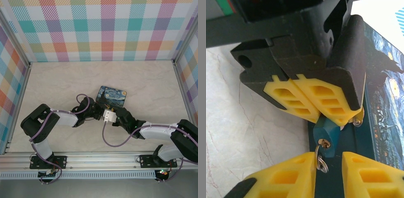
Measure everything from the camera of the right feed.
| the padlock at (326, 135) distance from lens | 9.9 cm. |
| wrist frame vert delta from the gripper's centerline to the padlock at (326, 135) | Up by 0.9 cm. |
